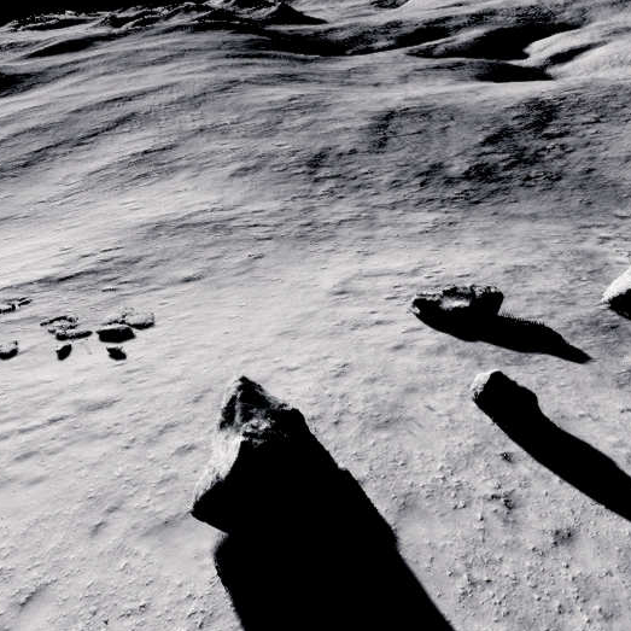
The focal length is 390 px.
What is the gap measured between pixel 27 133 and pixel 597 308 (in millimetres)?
82774

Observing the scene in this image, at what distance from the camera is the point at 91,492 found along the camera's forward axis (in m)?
8.20

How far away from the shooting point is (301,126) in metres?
50.5

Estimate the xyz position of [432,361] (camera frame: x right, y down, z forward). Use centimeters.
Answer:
(396, 157, 1352)

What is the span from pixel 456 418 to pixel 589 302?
40.2 ft

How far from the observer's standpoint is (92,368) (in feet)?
41.6

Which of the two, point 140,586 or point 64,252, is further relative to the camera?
point 64,252

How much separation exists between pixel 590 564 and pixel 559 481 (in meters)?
1.87

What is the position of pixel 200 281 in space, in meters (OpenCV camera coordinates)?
(-6.08, -1.79, 19.95)

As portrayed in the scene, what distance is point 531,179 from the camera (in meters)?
35.7

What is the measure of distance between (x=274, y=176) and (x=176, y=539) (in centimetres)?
3482

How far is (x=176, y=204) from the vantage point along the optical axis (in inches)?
1251

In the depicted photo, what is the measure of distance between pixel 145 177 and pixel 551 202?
38.8 m

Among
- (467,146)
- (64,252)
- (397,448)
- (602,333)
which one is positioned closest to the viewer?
(397,448)

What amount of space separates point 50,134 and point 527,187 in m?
70.2

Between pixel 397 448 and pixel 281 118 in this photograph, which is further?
pixel 281 118

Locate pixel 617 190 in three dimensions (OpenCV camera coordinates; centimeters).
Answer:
(2489, -1043, 3382)

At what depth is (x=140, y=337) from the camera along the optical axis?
583 inches

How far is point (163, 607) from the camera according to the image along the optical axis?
20.8 feet

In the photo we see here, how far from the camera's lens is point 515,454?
972 cm

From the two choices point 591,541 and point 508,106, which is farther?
point 508,106

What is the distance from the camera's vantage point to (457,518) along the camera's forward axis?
26.3 ft

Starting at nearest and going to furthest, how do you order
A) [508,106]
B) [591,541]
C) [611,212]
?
[591,541], [611,212], [508,106]
